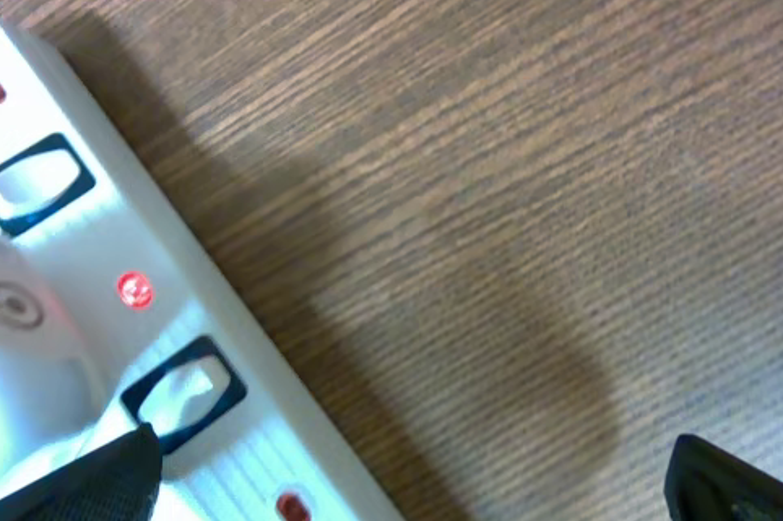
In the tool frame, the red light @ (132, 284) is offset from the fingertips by 2 in to the left, 1 in up and 1 in forward.
